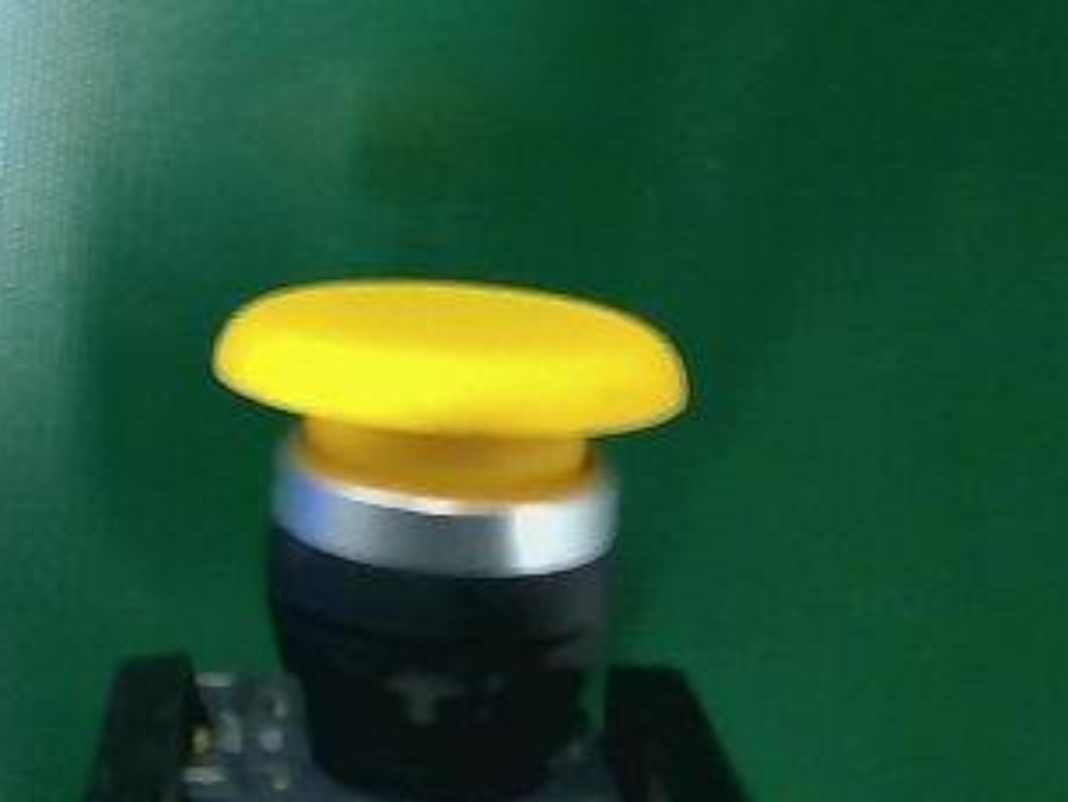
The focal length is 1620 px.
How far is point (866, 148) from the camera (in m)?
0.190
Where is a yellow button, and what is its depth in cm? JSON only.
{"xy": [432, 386], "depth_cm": 13.8}
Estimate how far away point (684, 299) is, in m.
0.192
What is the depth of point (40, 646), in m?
0.197
